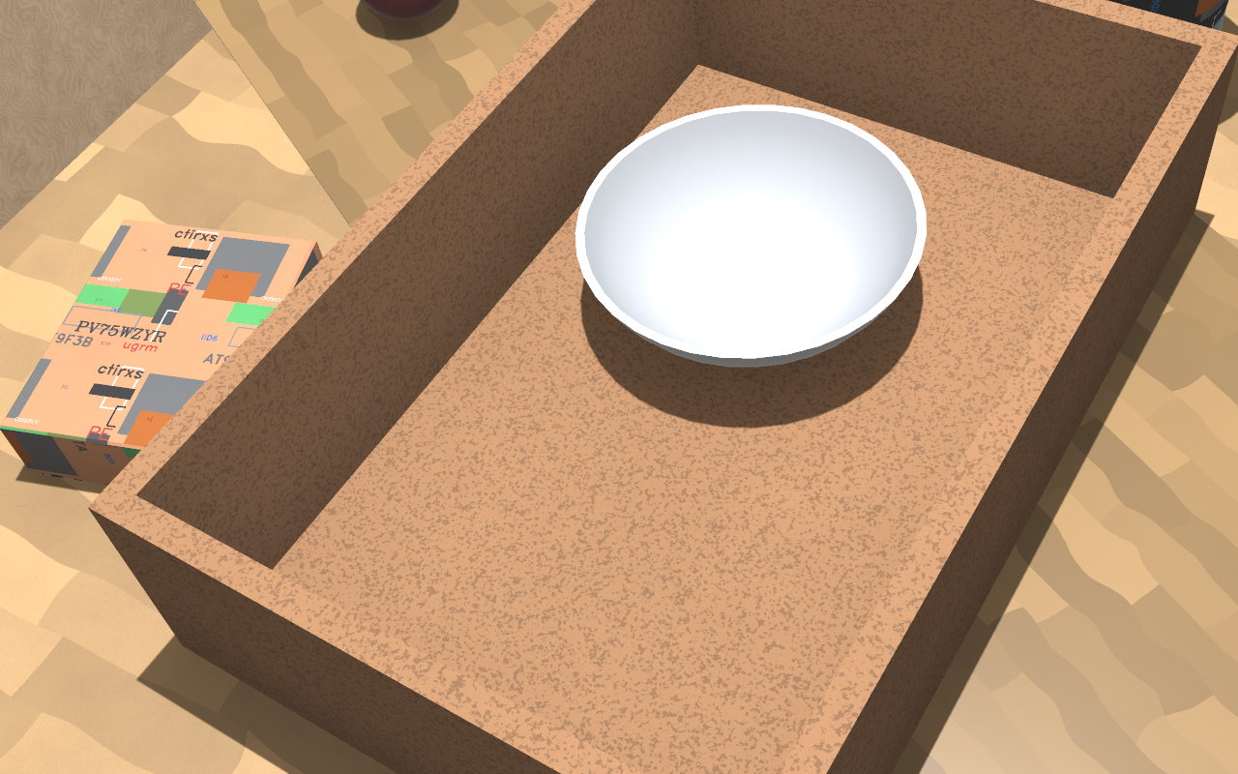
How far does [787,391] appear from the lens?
0.485 meters

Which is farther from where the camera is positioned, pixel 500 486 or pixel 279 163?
pixel 279 163

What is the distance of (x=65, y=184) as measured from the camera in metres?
0.589

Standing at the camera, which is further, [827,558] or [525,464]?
[525,464]

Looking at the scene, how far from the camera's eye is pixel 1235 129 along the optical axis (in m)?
0.541

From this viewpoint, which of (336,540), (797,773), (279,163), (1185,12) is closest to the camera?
(797,773)

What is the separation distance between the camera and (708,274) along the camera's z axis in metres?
0.514

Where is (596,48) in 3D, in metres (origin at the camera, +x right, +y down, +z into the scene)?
(-0.008, -0.115, 0.516)

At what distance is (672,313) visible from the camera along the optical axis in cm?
50.5

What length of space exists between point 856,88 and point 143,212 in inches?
10.65

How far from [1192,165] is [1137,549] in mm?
122

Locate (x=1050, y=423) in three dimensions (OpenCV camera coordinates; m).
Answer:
(0.119, 0.010, 0.418)

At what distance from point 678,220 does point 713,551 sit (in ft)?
0.429

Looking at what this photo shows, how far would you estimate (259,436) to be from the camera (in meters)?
0.433

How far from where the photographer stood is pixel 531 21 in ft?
2.033

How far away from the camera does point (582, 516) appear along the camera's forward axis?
0.464 m

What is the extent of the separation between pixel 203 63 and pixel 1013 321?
0.347m

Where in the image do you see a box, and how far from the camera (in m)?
(146, 342), 0.497 m
